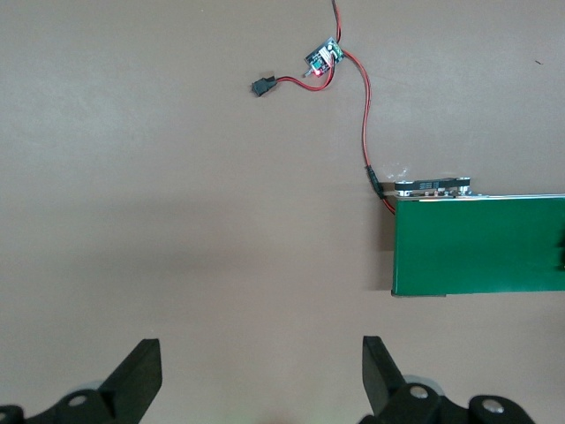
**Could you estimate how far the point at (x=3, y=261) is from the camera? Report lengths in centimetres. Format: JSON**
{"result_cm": 59.6}

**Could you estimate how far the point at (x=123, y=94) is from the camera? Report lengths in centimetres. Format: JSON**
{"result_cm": 53.5}

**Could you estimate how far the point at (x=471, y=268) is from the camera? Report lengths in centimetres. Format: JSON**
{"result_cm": 51.5}

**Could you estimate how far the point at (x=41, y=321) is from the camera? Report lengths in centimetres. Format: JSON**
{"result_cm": 62.0}

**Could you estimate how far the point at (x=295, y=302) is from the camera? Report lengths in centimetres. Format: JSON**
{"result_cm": 60.6}

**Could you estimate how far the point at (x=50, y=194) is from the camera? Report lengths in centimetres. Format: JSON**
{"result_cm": 57.1}

